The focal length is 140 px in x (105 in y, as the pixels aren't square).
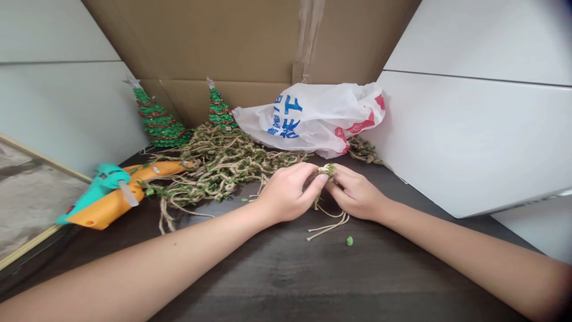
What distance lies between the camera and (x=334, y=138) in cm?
32.3

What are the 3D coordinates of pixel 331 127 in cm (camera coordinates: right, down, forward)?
(11.9, -10.6, 33.1)

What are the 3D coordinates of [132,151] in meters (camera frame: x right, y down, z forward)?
(-0.414, -0.039, 0.395)

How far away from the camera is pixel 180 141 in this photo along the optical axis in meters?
0.397

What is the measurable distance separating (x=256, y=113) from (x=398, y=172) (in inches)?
14.30

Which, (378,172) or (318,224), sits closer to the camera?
(318,224)

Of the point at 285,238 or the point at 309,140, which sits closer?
the point at 285,238

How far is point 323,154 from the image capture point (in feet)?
1.207

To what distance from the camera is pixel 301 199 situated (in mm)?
191

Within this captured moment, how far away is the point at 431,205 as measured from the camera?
10.33 inches

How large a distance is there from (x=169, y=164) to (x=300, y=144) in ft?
0.959

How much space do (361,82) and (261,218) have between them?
0.491 metres

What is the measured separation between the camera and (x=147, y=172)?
0.268 metres

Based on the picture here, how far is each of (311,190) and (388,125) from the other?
0.296 metres

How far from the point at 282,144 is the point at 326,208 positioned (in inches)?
8.27

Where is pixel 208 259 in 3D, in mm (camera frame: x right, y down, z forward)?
(-78, 139, 153)

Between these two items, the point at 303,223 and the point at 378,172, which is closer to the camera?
the point at 303,223

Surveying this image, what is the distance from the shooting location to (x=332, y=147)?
0.325 metres

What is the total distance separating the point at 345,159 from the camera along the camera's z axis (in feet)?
1.225

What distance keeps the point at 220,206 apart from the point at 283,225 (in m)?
0.114

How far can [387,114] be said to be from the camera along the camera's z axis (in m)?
0.324
